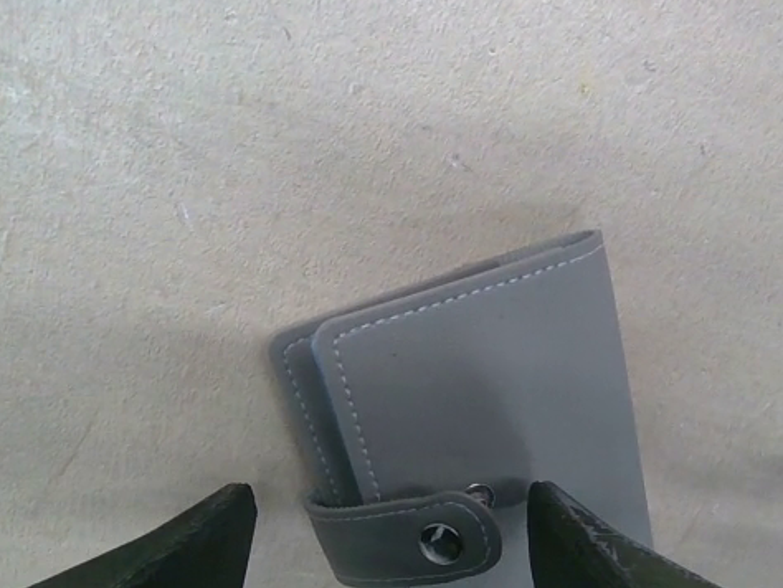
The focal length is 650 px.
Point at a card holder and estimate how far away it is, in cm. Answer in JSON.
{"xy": [473, 384], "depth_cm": 14.4}
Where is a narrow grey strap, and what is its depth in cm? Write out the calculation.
Position in the image: (436, 539)
Edge pixels: (321, 543), (499, 536)
Size in the image = √((499 - 321)² + (543 - 536)²) = 178 px
Physical size ≈ 4.1 cm
Depth = focal length × physical size / size in the image = 650 × 4.1 / 178 = 15.0 cm
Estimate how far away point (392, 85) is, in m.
0.138
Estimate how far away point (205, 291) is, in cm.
14.3
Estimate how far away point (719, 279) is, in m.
0.170
